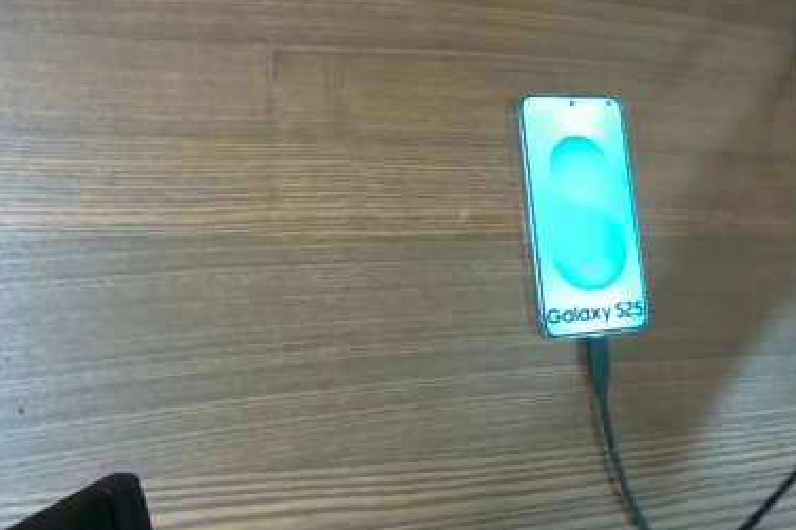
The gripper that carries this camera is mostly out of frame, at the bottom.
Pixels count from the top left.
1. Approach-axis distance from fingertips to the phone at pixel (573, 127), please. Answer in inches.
13.5 inches
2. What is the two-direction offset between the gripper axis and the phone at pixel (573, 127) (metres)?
right: 0.052 metres, down: 0.035 metres
